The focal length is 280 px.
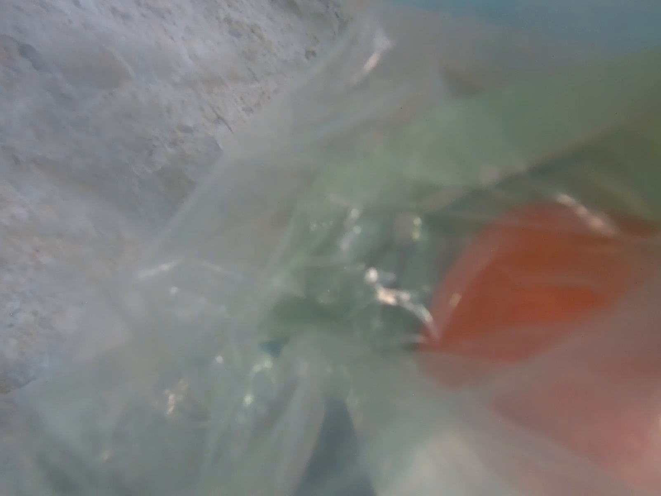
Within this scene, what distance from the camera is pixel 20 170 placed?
0.236 feet

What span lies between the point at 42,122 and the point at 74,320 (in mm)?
51

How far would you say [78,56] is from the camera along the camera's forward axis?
2.92 inches

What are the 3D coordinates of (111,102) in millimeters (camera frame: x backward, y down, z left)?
(-77, -38, 61)

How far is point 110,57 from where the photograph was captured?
7.6 cm

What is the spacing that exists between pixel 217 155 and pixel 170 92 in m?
0.020

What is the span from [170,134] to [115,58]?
0.022 meters

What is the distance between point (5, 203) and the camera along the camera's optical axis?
0.071m

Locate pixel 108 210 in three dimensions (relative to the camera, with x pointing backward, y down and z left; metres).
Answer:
(-0.078, -0.010, 0.063)

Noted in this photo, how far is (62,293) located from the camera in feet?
0.249

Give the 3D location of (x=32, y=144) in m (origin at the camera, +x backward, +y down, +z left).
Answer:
(-0.072, -0.026, 0.079)

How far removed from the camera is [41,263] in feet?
0.243

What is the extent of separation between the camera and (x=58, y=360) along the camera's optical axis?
0.077 m

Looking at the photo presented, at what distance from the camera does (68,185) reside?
75 mm

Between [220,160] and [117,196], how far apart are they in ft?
0.098

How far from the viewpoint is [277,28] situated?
0.087 metres

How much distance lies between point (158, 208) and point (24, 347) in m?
0.050
